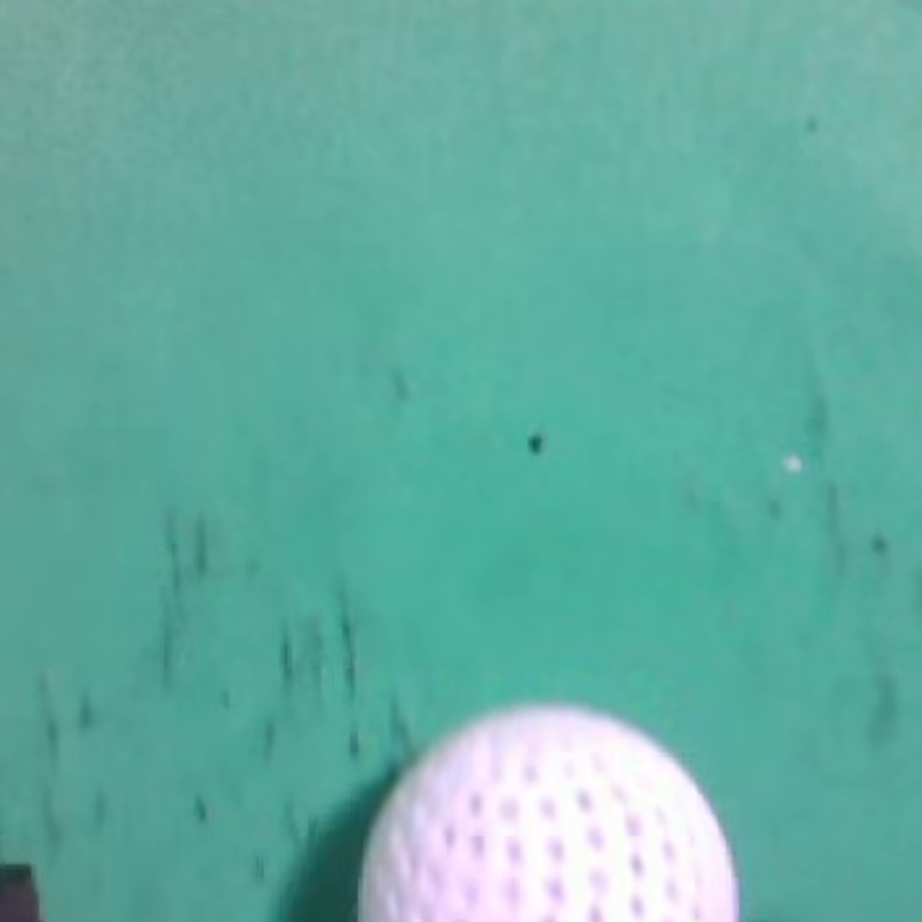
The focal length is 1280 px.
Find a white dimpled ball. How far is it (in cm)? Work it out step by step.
Position in the image: (547, 889)
Edge pixels: (361, 907), (737, 907)
Span in pixels = 737 − 361 = 376 px
Physical span ≈ 3.9 cm
Depth = focal length × physical span / span in pixels = 1280 × 3.9 / 376 = 13.3 cm
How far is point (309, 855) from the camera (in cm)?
15.9
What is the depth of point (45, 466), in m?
0.153
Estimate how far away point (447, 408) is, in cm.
15.4
